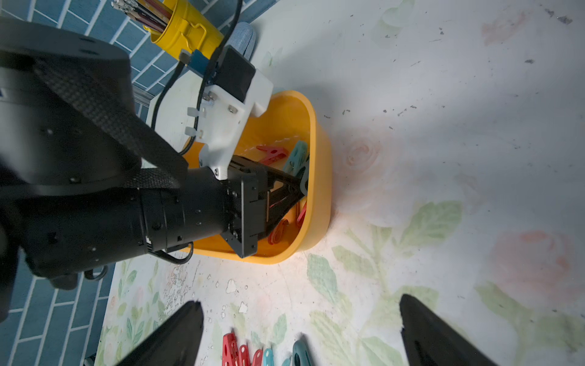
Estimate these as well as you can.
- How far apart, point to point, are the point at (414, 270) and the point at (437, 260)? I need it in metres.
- 0.020 m.
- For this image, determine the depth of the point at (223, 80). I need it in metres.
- 0.150 m.
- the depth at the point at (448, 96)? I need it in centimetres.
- 19.1 cm.
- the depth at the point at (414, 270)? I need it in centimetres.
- 17.8 cm.
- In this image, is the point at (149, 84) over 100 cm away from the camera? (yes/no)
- No.
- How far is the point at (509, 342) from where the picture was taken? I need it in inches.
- 5.5 in.
